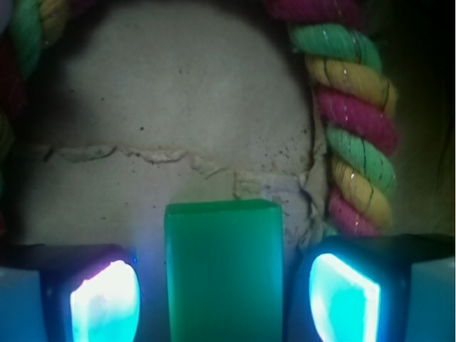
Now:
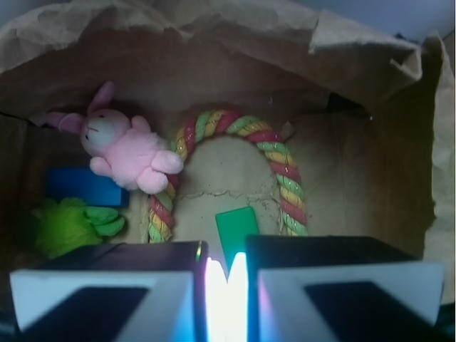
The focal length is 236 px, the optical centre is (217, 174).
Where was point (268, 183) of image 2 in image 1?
[296, 150]
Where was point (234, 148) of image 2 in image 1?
[224, 38]
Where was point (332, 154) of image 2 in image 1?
[430, 111]
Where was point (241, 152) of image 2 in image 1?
[240, 52]
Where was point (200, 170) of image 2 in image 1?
[115, 81]
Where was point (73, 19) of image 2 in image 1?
out of view
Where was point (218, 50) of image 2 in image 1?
out of view
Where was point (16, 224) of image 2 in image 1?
out of view
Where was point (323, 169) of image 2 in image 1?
[411, 137]
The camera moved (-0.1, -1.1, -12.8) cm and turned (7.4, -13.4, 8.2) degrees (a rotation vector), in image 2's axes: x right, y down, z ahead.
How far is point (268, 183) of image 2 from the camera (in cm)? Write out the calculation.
Same point in image 1: (296, 150)
Lens distortion: small
With the camera's turn undone = (296, 150) rotated by (-7.4, 13.4, -8.2) degrees = (360, 163)
Shift in x = 360 - 268 = 92 px
Pixels from centre = 360 - 217 = 143 px
Depth = (focal length * move right - pixels from centre * move ahead) / shift = (236 * (-0.1) - 143 * (-12.8)) / 92 = (-23.6 - (-1830.4)) / 92 = 1806.8 / 92 = 19.6 cm
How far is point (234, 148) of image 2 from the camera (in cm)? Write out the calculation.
Same point in image 1: (224, 38)
Lens distortion: small
With the camera's turn undone = (224, 38) rotated by (-7.4, 13.4, -8.2) degrees = (261, 70)
Shift in y = 70 - 148 = -78 px
Pixels from centre = 70 - 174 = -104 px
Depth = (focal length * move down - pixels from centre * move ahead) / shift = (236 * (-1.1) - (-104) * (-12.8)) / (-78) = (-259.6 - 1331.2) / (-78) = -1590.8 / (-78) = 20.4 cm
